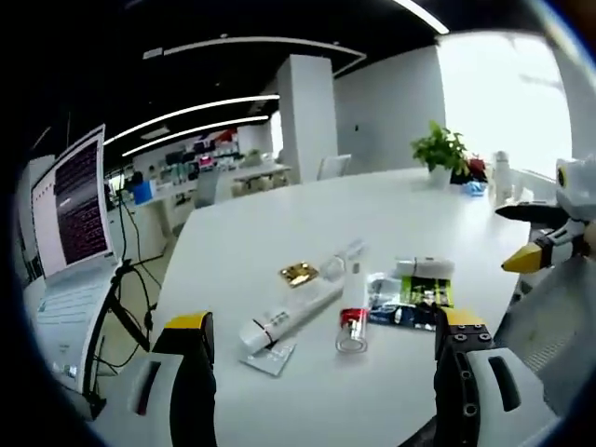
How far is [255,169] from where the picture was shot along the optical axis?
2685mm

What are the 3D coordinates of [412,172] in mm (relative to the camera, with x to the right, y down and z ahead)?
(751, -450, 1407)

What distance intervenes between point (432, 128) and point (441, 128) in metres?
0.060

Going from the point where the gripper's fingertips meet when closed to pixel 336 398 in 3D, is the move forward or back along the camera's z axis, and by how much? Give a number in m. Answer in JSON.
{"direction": "forward", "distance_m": 0.034}

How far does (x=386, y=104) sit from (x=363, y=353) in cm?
309.2

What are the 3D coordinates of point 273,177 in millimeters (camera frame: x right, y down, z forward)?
(-881, -1017, 3727)

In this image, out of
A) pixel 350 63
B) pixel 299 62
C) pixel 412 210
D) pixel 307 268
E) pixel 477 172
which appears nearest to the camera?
pixel 307 268

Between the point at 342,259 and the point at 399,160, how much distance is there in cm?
269.5

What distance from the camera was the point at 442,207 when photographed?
0.656 metres

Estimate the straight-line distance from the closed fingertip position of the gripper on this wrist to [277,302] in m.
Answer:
0.215

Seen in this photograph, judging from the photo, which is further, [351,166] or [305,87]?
[351,166]

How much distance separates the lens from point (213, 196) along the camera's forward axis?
1739 millimetres

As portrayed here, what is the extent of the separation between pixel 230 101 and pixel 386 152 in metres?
3.692

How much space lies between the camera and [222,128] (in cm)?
480.2

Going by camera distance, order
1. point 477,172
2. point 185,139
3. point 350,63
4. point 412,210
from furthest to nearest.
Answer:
1. point 185,139
2. point 350,63
3. point 477,172
4. point 412,210

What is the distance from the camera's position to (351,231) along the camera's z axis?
1.767 ft

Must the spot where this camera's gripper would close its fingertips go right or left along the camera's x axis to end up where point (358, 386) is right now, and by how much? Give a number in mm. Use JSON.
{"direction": "right", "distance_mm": 49}

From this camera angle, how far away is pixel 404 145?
7.930ft

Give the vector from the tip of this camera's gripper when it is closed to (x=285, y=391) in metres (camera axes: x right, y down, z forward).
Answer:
(-0.035, 0.137, 0.044)

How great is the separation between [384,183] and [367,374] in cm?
101.9

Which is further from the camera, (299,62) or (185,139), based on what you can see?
(185,139)

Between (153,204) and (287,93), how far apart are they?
2429 millimetres

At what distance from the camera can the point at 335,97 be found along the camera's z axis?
3167mm

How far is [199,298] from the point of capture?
322 mm

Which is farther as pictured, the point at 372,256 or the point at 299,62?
the point at 299,62

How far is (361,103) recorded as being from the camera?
8.966 feet

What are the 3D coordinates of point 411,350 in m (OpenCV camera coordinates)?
(0.121, 0.157, 0.200)
